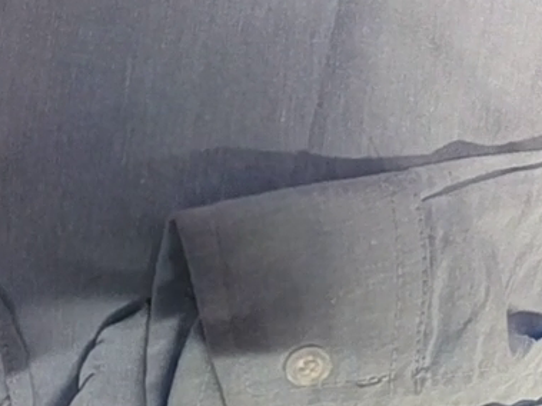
Operator: From the surface at (392, 215), how far is the buttoned cuff at (306, 363) in cm? Use a full sentence.
Robot: The vector from the surface at (392, 215) to the buttoned cuff at (306, 363) has a length of 4.5 centimeters.
Operator: Camera distance of the buttoned cuff at (306, 363) in cm? Use a full sentence.
Robot: The buttoned cuff at (306, 363) has a depth from the camera of 12.7 centimeters.
Operator: Give the 3D distance separating the surface at (412, 233) and the surface at (461, 296). Answer in cm. Use a full sentence.
Robot: As the crow flies, the surface at (412, 233) to the surface at (461, 296) is 3.0 centimeters.
Operator: So how far away from us is the surface at (363, 289) in this picture in cm? Use a full sentence.
Robot: The distance between the lens and the surface at (363, 289) is 12.7 centimeters.
Operator: need distance the surface at (399, 206) to the surface at (444, 193)
Answer in cm. Use a full sentence.
Robot: distance from the surface at (399, 206) to the surface at (444, 193) is roughly 1.5 centimeters
Operator: Find the distance between the surface at (363, 289) and the surface at (318, 9). Answer in cm. Use a full sentence.
Robot: The surface at (363, 289) and the surface at (318, 9) sit about 7.1 centimeters from each other.
Operator: Camera distance of the surface at (461, 296) in cm? Use a full sentence.
Robot: The surface at (461, 296) lies at roughly 13.8 centimeters from the camera.
Operator: How far into the scene is the surface at (444, 193), counting from the camera in cm? Use a full sentence.
Robot: Along the camera's viewing axis, the surface at (444, 193) is 12.8 centimeters out.
